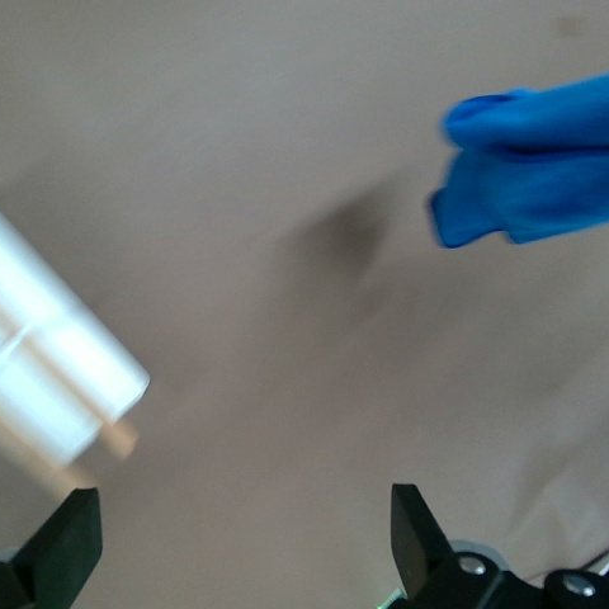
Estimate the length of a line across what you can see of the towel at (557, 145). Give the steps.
True size ≈ 9.7 cm
Edge pixels: (546, 90), (576, 230)
Size in pixels = √((576 − 546)² + (230 − 90)²) = 143 px
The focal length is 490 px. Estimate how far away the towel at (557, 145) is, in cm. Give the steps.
Depth = focal length × true size / size in pixels = 490 × 9.7 / 143 = 33.2 cm
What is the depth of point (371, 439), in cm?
57.6
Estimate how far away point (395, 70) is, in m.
0.53
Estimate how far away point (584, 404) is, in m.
0.69
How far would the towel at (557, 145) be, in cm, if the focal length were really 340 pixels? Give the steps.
Depth = focal length × true size / size in pixels = 340 × 9.7 / 143 = 23.1 cm
